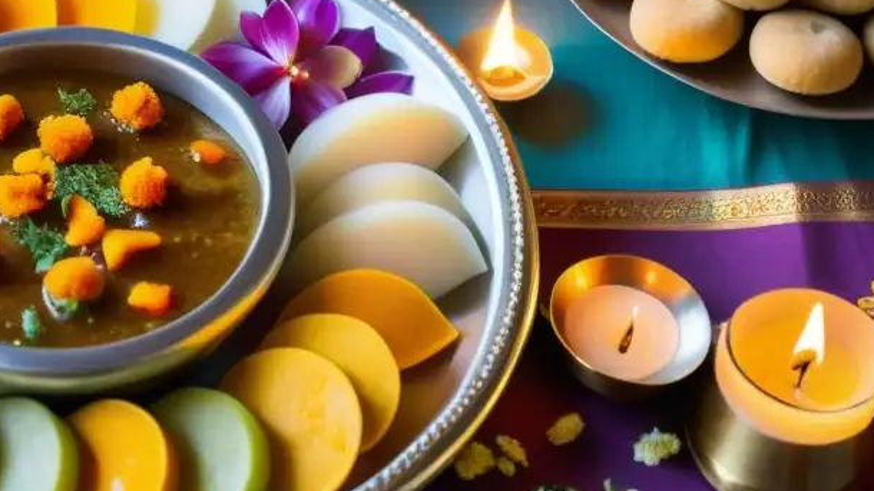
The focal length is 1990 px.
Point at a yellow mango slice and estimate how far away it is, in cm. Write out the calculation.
Pixel: (381, 311)
Edge pixels: (308, 287), (456, 338)
Apparent size = sqrt((456 - 308)^2 + (338 - 287)^2) = 157 px
True size: about 5.5 cm
Depth = focal length * true size / apparent size = 1990 * 5.5 / 157 = 69.7 cm
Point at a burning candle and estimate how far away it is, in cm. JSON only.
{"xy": [803, 365], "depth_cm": 66.9}
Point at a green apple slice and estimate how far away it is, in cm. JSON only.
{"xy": [17, 484], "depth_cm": 65.6}
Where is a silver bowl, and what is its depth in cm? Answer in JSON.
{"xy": [93, 358], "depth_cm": 65.9}
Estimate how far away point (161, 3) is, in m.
0.793
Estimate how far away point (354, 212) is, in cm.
71.6
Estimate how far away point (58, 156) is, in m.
0.729
